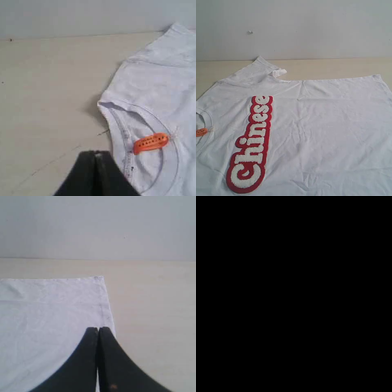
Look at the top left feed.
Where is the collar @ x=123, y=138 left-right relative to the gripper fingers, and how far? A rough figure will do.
42 millimeters right
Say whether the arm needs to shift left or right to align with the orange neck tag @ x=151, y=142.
right
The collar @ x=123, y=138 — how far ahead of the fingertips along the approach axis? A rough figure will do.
~230 millimeters
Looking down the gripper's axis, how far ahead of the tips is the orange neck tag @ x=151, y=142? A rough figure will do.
~208 millimeters
